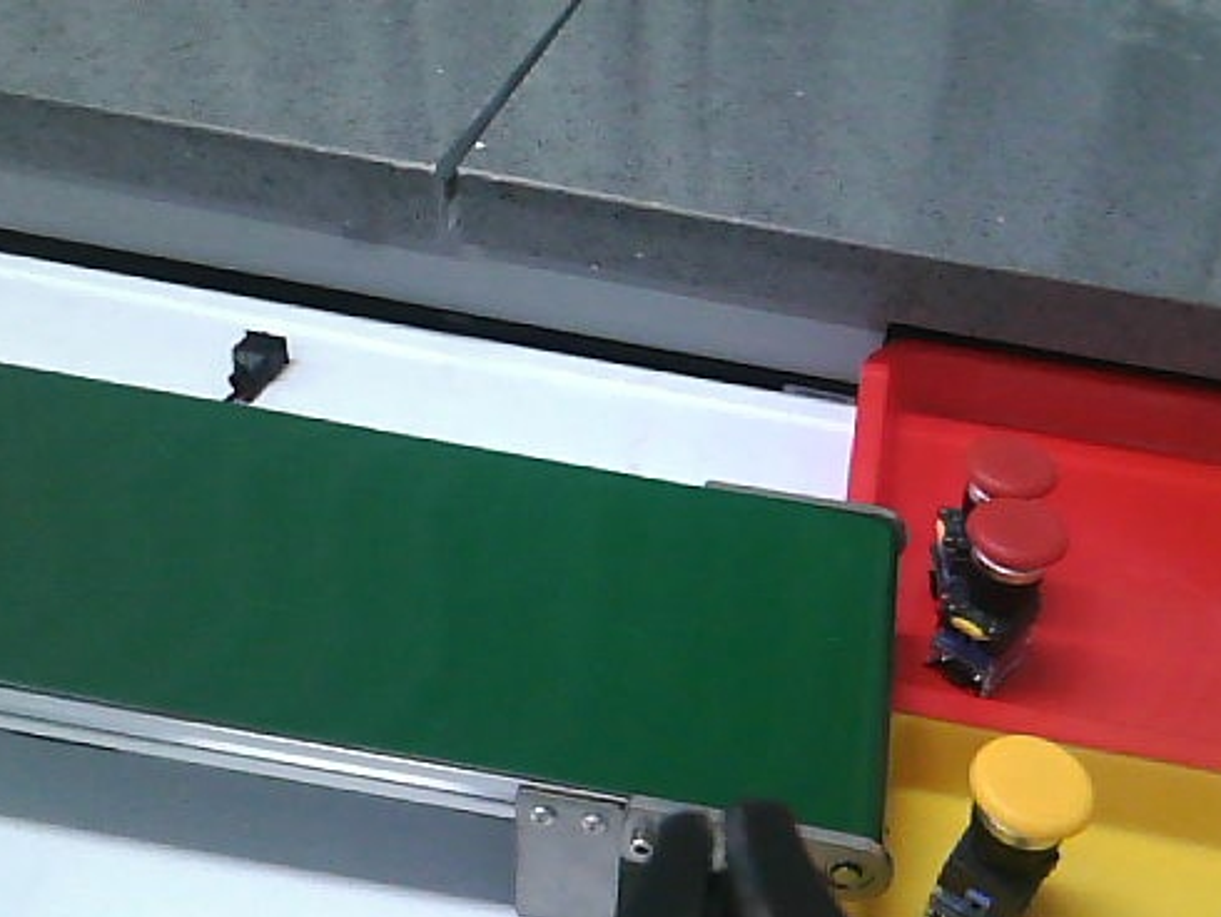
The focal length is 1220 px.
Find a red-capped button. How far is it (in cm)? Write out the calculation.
Location: (1007, 467)
Edges: (968, 467), (1055, 467)
Apparent size = 1055 - 968 = 87 px
Physical size ≈ 3.5 cm
Distance from the camera = focal length · physical size / apparent size = 1220 · 3.5 / 87 = 49.1 cm
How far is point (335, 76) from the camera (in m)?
0.649
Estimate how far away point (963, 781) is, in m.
0.463
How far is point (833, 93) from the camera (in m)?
0.709
